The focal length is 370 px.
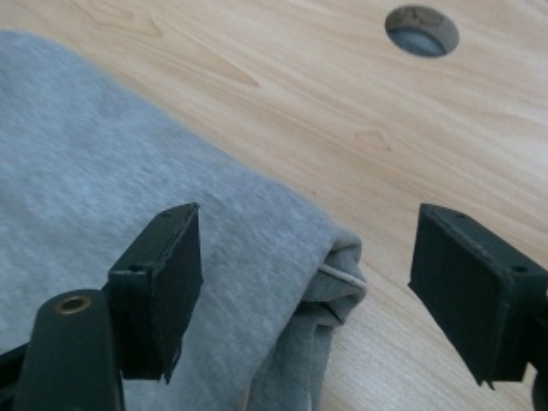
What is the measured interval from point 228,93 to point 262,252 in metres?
0.131

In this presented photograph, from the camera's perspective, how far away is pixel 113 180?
123 millimetres

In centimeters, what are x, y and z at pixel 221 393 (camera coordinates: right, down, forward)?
(-1.4, 4.9, 9.7)

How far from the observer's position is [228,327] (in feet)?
0.337

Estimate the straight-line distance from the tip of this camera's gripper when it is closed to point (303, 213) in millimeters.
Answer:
10

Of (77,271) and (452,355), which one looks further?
(452,355)

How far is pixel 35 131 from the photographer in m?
0.144

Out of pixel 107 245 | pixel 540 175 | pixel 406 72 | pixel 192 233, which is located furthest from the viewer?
pixel 406 72

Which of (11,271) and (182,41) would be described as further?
(182,41)

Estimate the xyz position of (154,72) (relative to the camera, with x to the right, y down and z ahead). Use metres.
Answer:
(-0.070, -0.078, 0.218)

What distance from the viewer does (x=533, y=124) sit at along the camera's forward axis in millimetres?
216

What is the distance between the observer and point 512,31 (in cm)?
24.9

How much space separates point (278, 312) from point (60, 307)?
0.183 ft

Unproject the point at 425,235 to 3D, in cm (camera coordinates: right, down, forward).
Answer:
(3.5, 0.7, 8.5)

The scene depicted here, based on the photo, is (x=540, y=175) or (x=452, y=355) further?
(x=540, y=175)

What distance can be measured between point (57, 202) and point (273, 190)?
73 millimetres

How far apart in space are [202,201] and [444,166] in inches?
5.64

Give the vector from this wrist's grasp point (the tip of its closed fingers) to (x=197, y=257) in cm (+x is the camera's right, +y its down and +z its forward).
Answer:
(-2.9, 0.7, -1.4)

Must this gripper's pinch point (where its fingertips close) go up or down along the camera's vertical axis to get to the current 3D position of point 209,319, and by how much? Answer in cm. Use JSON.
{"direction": "down", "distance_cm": 2.6}

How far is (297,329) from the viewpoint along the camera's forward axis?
147 mm

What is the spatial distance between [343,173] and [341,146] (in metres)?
0.017

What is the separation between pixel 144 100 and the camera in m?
0.159

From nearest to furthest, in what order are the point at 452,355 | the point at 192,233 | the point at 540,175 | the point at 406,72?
the point at 192,233, the point at 452,355, the point at 540,175, the point at 406,72

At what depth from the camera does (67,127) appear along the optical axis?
0.143 metres

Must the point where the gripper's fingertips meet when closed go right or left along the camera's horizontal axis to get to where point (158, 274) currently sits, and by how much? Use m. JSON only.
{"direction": "left", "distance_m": 0.030}

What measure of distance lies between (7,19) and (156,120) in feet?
0.550

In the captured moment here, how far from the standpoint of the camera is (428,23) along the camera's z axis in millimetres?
254
